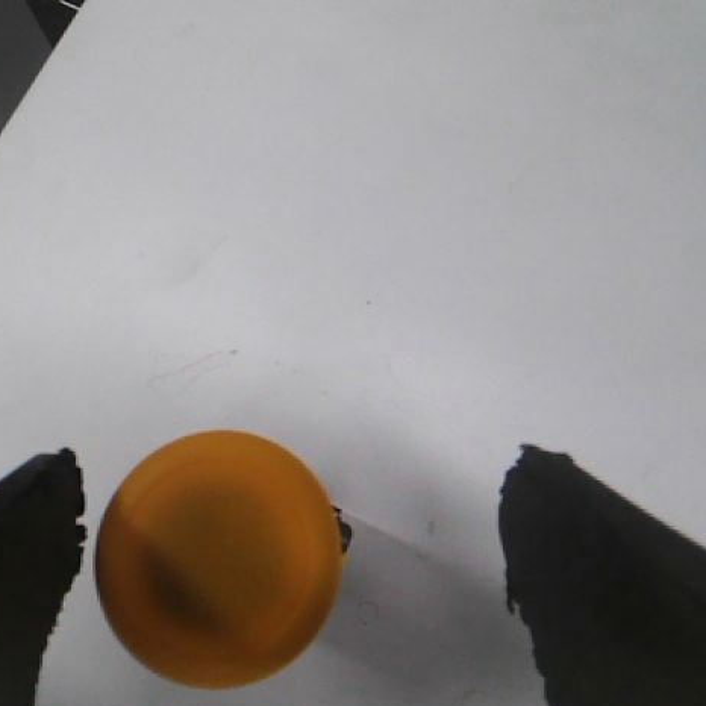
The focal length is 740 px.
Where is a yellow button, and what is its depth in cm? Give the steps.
Pixel: (218, 553)
Edge pixels: (218, 432), (218, 687)
Size in the image = 687 − 432 = 255 px
Physical size ≈ 3.8 cm
Depth = focal length × physical size / size in the image = 740 × 3.8 / 255 = 11.0 cm
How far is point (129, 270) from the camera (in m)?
0.21
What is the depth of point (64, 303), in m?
0.20
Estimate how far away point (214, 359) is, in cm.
20.0
